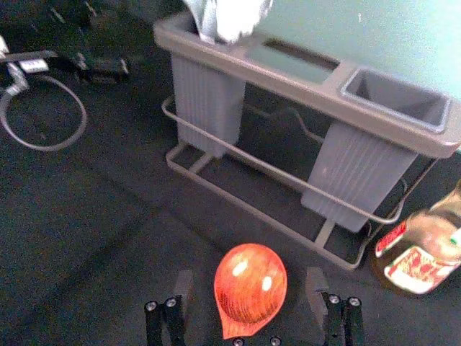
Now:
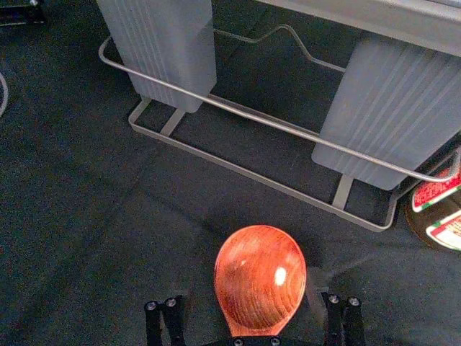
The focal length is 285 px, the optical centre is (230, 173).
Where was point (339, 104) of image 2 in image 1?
[320, 161]
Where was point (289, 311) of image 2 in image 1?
[269, 314]
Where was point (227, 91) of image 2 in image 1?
[245, 146]
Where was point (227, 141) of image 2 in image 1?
[239, 184]
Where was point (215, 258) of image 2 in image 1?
[216, 267]
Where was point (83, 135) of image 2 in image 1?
[128, 162]
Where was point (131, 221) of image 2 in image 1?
[155, 231]
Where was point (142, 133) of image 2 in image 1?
[175, 168]
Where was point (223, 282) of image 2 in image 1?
[222, 285]
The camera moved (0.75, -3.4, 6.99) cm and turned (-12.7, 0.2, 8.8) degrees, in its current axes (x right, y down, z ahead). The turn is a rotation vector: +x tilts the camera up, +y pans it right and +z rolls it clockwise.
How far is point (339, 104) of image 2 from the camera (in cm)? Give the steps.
Match in image 1: (320, 161)
Lens distortion: small
Without the rotation = (320, 161) rotated by (12.7, -0.2, -8.8) degrees = (315, 82)
Shift in x = 315 - 339 = -24 px
Pixels from centre = 315 - 230 = 85 px
Depth = (focal length × move right - pixels from centre × move ahead) / shift = (285 × 0.75 - 85 × 6.99) / (-24) = (213.75 - 594.15) / (-24) = -380.4 / (-24) = 15.8 cm
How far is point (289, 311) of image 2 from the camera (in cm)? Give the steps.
Match in image 1: (269, 314)
Lens distortion: small
Without the rotation = (269, 314) rotated by (12.7, -0.2, -8.8) degrees = (280, 236)
Shift in y = 236 - 311 = -75 px
Pixels from centre = 236 - 173 = 63 px
Depth = (focal length × move down - pixels from centre × move ahead) / shift = (285 × (-3.4) - 63 × 6.99) / (-75) = (-969 - 440.37) / (-75) = -1409.37 / (-75) = 18.8 cm
